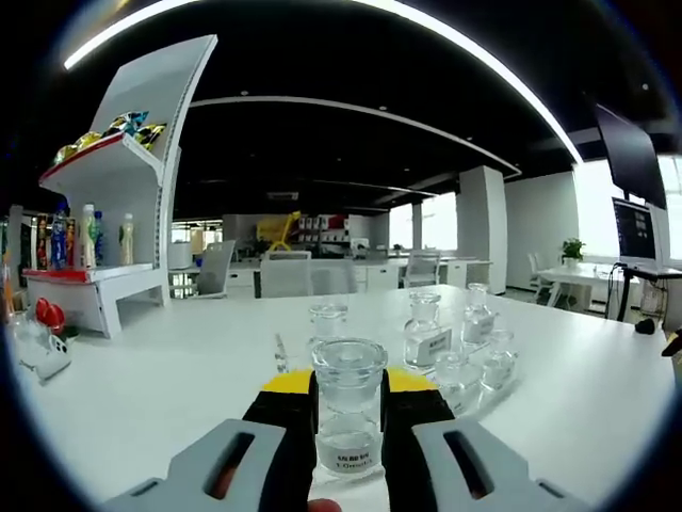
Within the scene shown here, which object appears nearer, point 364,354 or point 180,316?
point 364,354

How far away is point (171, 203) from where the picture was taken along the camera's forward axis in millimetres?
2345

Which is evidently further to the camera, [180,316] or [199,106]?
[199,106]

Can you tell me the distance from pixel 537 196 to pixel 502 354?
506.7 centimetres

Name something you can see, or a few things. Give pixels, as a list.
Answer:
- clear acrylic reagent rack [475, 386]
- white printed label [352, 460]

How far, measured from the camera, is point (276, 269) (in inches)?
38.01

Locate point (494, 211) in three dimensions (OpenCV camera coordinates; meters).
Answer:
(2.782, -0.903, 3.549)

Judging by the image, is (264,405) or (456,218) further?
(456,218)

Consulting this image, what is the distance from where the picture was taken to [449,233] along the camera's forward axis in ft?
15.244

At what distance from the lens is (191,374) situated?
277 mm

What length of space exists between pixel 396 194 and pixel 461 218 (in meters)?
1.802

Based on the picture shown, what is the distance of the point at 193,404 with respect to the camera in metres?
0.206

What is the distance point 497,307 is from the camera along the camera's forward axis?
0.669m

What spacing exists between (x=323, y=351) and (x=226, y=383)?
0.290 meters

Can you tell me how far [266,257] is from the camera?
2020mm

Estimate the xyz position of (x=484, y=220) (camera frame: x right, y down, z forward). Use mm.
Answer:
(2521, -725, 3586)

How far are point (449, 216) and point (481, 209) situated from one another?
1043 millimetres

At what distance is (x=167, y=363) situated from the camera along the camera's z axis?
0.948ft
